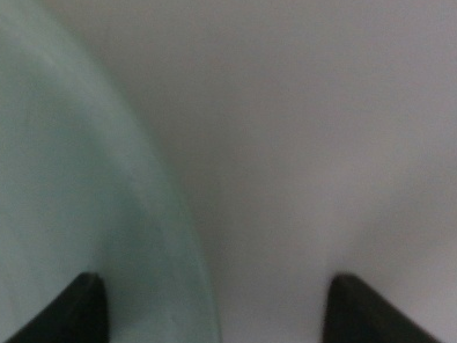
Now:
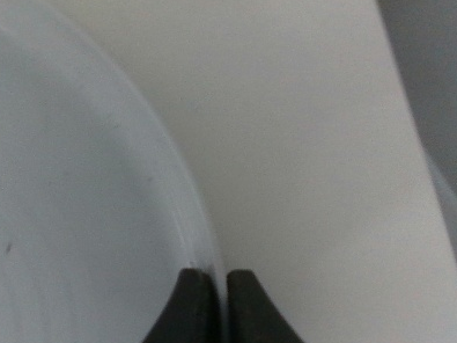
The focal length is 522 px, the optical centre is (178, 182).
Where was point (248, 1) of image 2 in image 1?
out of view
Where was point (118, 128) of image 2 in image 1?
out of view
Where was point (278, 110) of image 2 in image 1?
out of view
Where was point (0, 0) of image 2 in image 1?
out of view
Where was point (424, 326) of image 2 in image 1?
out of view
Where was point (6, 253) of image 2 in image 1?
out of view
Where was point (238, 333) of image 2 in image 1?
on the gripper
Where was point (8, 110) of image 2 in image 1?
out of view
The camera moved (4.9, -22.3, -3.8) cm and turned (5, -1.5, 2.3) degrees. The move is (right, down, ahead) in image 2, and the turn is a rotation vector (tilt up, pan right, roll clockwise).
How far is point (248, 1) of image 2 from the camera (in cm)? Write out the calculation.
In image 1: out of view, so can't triangulate
Depth by eye ≈ 12.3 cm
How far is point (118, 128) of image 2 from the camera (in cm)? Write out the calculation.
In image 1: out of view, so can't triangulate
Depth by eye ≈ 12.9 cm
